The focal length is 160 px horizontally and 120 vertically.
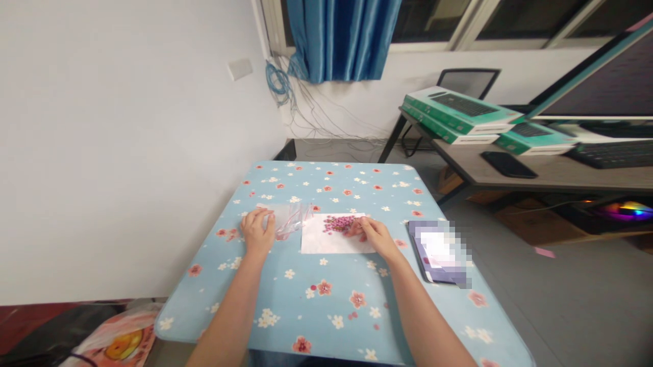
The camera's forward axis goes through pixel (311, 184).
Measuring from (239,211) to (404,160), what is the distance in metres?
1.796

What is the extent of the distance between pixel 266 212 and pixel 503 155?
768 millimetres

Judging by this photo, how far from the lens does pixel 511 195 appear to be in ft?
3.585

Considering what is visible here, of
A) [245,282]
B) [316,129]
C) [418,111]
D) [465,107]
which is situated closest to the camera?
[245,282]

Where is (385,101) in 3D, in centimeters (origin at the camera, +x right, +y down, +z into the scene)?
(76.9, -115.1, 170.2)

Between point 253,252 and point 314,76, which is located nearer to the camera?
point 253,252

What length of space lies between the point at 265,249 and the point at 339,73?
184.3 centimetres

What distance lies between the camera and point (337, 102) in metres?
1.732

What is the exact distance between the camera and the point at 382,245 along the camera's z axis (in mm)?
309

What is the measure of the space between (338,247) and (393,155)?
1895mm

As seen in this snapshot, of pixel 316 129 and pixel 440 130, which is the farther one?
pixel 316 129

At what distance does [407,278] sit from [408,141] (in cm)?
201.1

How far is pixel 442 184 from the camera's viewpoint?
4.324ft

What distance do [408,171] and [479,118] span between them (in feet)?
1.111

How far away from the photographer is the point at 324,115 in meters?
1.853

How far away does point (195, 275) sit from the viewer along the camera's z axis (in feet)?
1.104

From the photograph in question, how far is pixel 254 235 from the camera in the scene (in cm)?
33.8

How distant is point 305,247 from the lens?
0.375 metres

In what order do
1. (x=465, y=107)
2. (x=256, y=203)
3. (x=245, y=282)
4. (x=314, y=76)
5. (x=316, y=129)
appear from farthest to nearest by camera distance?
(x=316, y=129) → (x=314, y=76) → (x=465, y=107) → (x=256, y=203) → (x=245, y=282)

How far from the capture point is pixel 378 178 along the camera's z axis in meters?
0.550

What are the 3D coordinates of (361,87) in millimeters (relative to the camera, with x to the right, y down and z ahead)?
(475, -1241, 1557)

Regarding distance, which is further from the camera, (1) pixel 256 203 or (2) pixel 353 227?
(1) pixel 256 203

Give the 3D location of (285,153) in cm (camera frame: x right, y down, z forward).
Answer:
(-21.3, -33.9, 132.0)
